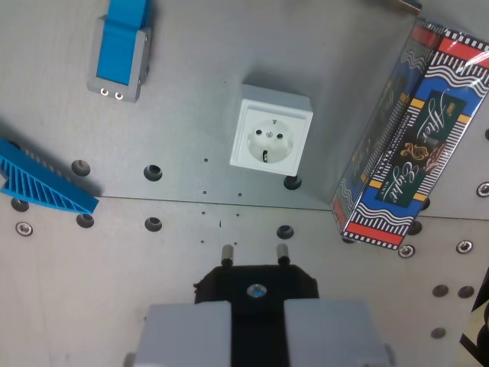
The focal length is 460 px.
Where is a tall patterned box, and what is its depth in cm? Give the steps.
Position in the image: (412, 138)
Edge pixels: (363, 241), (463, 32)
Size in the image = √((463 - 363)² + (241 - 32)²) = 232 px
Real size ≈ 19.0 cm
Distance = focal length × real size / size in the image = 460 × 19.0 / 232 = 37.7 cm
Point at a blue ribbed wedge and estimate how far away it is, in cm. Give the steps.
Position in the image: (42, 183)
Edge pixels: (28, 201), (50, 169)
Size in the image = √((50 - 28)² + (201 - 169)²) = 39 px
Real size ≈ 3.6 cm
Distance = focal length × real size / size in the image = 460 × 3.6 / 39 = 42.5 cm
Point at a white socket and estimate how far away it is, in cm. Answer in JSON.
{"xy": [271, 138], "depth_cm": 40.8}
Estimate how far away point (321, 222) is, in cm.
48.6
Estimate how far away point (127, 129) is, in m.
0.437
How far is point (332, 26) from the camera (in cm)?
39.9
